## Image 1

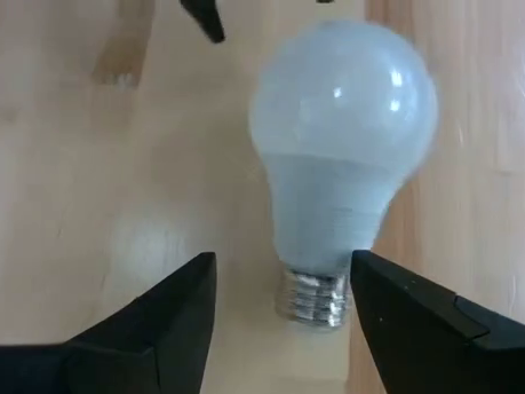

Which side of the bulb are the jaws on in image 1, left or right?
Left
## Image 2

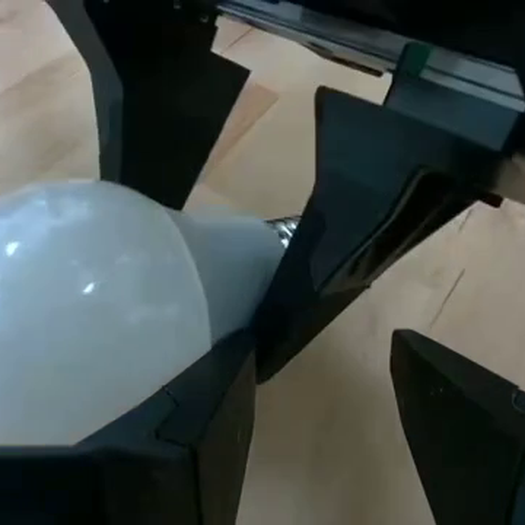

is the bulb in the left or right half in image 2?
Left
